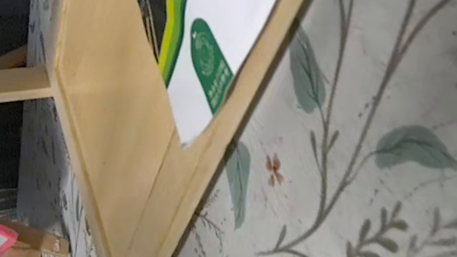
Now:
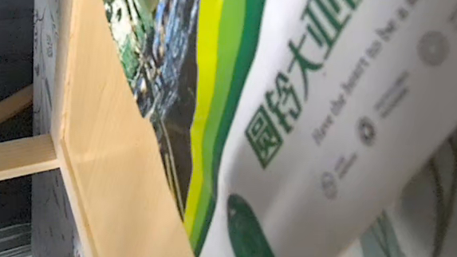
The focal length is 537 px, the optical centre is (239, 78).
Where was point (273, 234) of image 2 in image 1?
[222, 36]
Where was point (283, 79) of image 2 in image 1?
out of view
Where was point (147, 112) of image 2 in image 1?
out of view
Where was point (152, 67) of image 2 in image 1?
out of view
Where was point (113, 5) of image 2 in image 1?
out of view
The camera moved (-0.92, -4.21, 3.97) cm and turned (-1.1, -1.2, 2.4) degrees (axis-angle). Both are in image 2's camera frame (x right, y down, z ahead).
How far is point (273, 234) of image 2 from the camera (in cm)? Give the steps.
Same point in image 1: (222, 36)
Lens distortion: small, but non-square pixels can throw off triangulation
Depth by eye ≈ 10.7 cm
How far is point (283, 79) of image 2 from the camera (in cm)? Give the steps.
Same point in image 1: out of view, so can't triangulate
Depth by eye ≈ 9.9 cm
